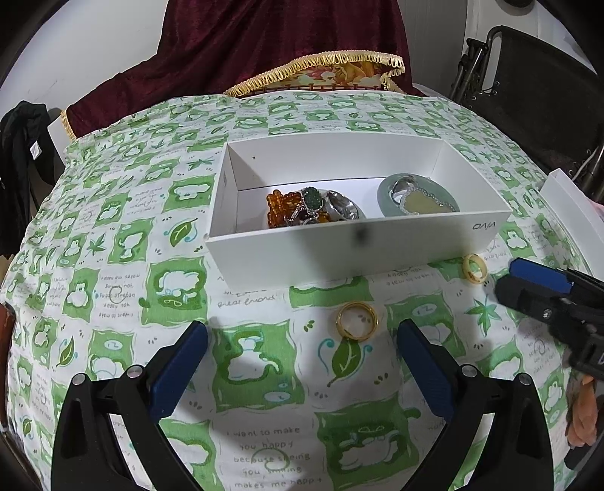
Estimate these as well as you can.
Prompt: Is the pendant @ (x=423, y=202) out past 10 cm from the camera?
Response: Yep

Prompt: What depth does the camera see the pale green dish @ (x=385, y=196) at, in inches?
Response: Around 6.3 in

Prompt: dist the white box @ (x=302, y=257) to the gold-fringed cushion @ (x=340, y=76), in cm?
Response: Around 44.5 cm

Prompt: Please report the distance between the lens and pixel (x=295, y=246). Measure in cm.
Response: Around 10.0 cm

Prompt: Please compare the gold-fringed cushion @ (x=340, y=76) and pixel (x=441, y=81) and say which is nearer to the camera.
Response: The gold-fringed cushion @ (x=340, y=76)

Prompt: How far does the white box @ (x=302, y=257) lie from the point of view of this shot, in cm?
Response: Around 10.8 cm

